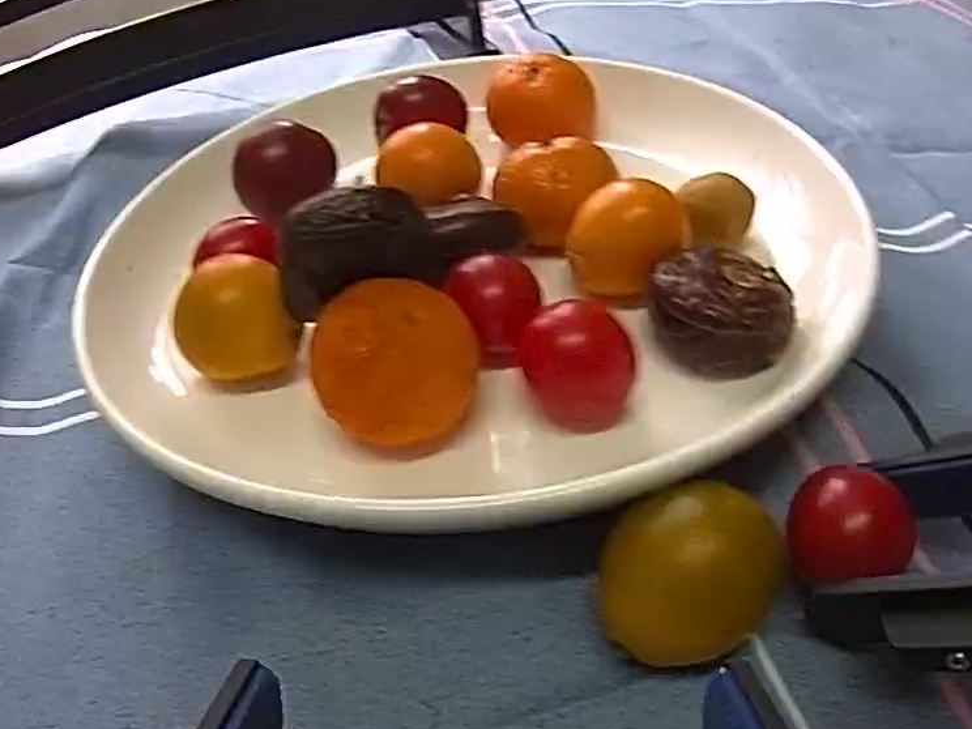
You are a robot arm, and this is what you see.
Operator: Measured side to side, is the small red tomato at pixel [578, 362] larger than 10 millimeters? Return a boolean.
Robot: true
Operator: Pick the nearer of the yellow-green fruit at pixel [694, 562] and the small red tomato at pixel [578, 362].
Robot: yellow-green fruit
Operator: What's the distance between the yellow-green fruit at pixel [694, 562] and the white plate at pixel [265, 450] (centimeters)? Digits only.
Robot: 11.9
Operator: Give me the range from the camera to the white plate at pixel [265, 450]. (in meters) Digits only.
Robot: 0.213
